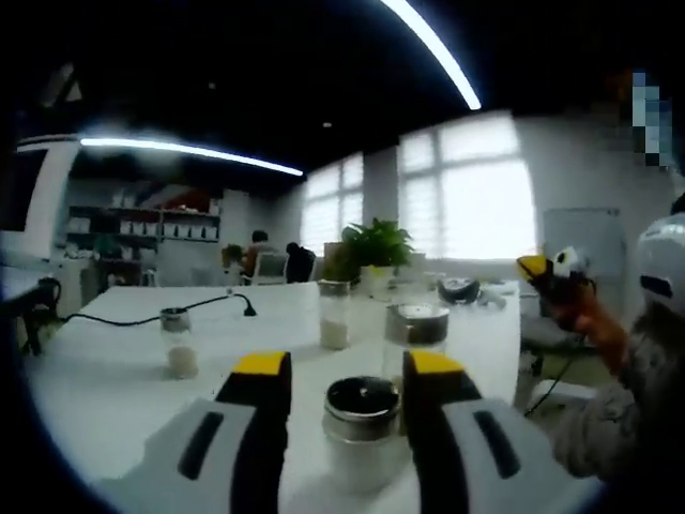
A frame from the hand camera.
How far apart, point to point, are pixel (381, 150) and the metal shaker lid seen at (362, 397)? Roughly is fine.
3.5 m.

How far apart, point to point, are pixel (346, 241) and pixel (434, 321)? Roughly is fine.
1.0 m.

How far apart, point to point, are pixel (198, 236) and pixel (207, 359)? Roughly is fine.
4.9 m.

How far apart, point to point, are pixel (245, 160) and pixel (162, 215)? Roughly is fine.
2.3 m.

